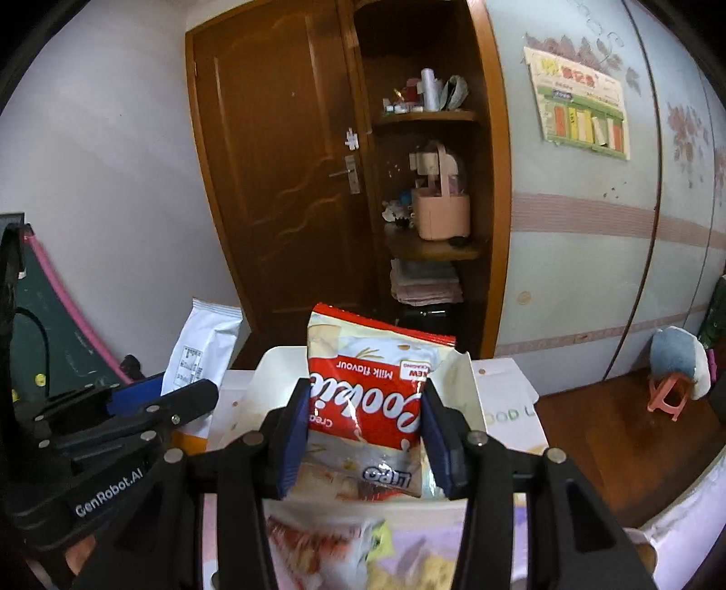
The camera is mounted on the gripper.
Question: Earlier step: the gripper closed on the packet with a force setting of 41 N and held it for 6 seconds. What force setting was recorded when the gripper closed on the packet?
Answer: The recorded force setting was 41 N.

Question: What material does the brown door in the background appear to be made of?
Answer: The brown door appears to be made of wood.

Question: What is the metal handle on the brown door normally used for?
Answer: It is normally used for opening and closing the door.

Question: For the surface at (267, 280) and the red cookie bag located at (368, 381), whose distance to the camera is larger?
Answer: The surface at (267, 280) is further away.

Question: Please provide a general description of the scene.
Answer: A black two-jawed gripper holds a red and cream snack packet in front of a white container in an indoor room. A white packet stands to the left, and other colourful packages are partly visible below. In the background are a closed brown door, corner shelves holding assorted items, and pale cabinet panels with floral decoration.

